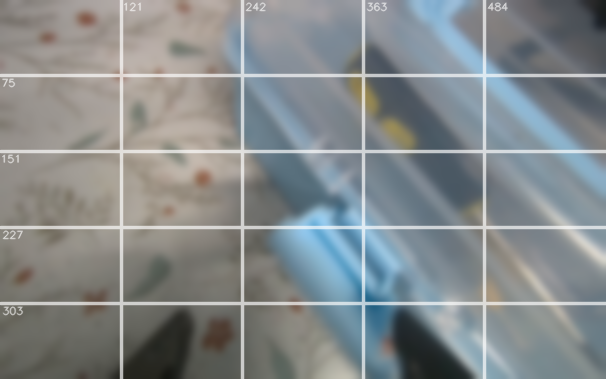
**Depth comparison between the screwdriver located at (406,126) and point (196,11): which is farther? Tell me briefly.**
Point (196,11) is farther.

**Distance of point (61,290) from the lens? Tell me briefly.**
12.8 cm from the camera.

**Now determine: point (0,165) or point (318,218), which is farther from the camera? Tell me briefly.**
Point (0,165) is the farther one.

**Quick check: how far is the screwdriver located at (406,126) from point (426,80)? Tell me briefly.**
Estimated: 1.8 cm.

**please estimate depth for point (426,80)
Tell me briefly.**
Depth: 8.6 cm.

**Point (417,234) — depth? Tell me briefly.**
Around 10.2 cm.

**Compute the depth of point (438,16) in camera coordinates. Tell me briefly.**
The camera is 8.4 cm from point (438,16).

